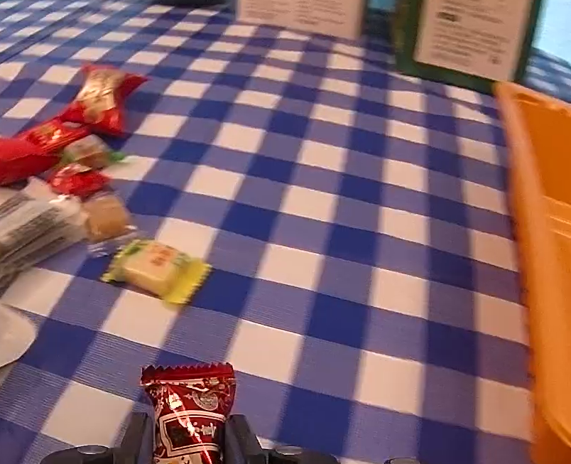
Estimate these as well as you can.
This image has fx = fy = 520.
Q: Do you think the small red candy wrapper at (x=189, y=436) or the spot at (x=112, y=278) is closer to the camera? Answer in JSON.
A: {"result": "small red candy wrapper at (x=189, y=436)"}
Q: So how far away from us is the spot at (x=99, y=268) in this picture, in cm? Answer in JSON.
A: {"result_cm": 24.6}
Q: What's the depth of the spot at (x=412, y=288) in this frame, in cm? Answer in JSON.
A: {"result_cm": 26.2}
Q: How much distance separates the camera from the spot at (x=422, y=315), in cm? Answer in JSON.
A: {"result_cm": 24.9}
